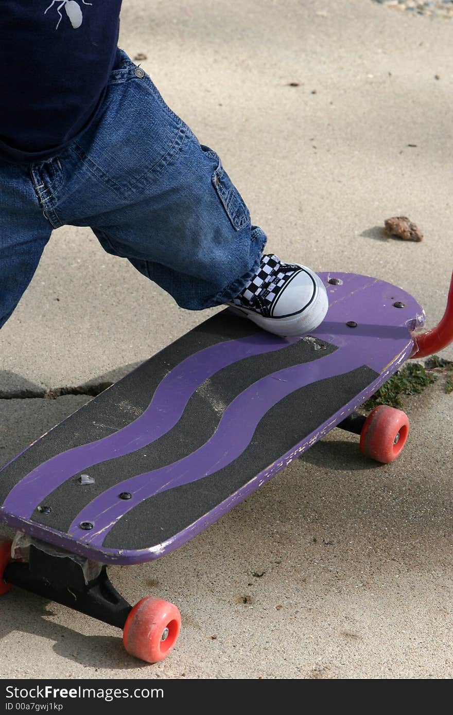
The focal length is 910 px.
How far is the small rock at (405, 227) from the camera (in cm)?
307.6
